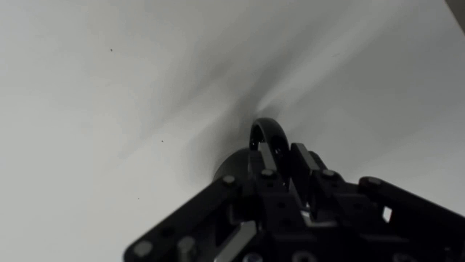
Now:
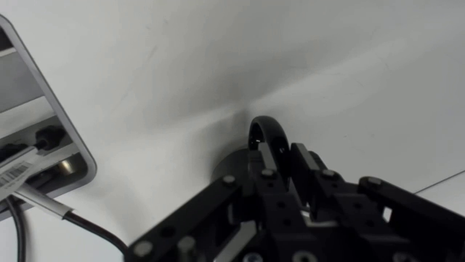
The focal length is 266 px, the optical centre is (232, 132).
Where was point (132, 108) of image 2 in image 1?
out of view
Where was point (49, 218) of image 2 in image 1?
out of view
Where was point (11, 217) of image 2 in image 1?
out of view
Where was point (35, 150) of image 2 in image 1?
out of view
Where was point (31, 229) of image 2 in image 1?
out of view
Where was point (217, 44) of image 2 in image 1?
out of view
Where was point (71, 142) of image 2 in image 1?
out of view
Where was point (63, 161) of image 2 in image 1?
out of view
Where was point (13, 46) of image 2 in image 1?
out of view
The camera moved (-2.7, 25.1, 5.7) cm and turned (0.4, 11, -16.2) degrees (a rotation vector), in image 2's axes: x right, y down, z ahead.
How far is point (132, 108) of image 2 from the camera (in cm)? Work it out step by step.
Match in image 1: out of view, so can't triangulate
Estimated depth: about 24.7 cm
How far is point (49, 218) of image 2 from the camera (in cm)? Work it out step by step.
Match in image 1: out of view, so can't triangulate
Estimated depth: about 26.3 cm
